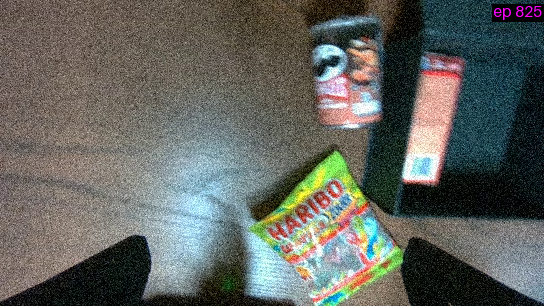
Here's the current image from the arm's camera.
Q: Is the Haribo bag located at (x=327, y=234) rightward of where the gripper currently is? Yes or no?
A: Yes.
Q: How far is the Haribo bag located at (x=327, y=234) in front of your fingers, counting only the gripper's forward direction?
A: Approx. 19.1 cm.
